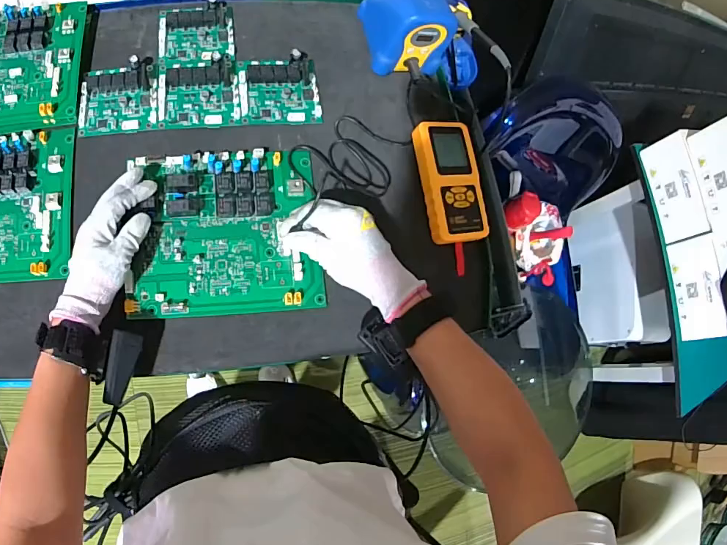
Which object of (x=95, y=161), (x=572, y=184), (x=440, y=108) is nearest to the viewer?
(x=95, y=161)

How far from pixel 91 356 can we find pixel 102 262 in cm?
8.3

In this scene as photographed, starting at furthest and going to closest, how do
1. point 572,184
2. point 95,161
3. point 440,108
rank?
1. point 572,184
2. point 440,108
3. point 95,161

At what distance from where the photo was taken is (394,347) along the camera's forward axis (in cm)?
41.3

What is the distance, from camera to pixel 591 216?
117.8cm

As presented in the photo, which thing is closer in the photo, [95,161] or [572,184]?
[95,161]

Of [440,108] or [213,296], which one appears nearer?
[213,296]

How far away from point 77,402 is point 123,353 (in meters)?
0.07

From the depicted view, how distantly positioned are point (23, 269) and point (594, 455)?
1.90 meters

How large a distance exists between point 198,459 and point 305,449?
96 millimetres

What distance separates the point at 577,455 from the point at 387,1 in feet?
5.55

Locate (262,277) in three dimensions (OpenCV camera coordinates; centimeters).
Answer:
(-10.2, 0.6, 44.7)

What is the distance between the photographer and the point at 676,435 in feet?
3.36

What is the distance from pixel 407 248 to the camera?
503 millimetres

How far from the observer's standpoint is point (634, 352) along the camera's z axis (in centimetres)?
148.2

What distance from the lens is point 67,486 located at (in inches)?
9.95

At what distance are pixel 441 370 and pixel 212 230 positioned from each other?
10.27 inches

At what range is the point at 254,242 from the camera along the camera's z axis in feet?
1.48

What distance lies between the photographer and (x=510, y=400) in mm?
339

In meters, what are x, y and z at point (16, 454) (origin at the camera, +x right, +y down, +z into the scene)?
(-0.242, 0.141, 0.234)

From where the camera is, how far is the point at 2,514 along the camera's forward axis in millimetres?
205

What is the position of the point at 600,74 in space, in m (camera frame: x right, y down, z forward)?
(0.596, -0.455, 0.907)
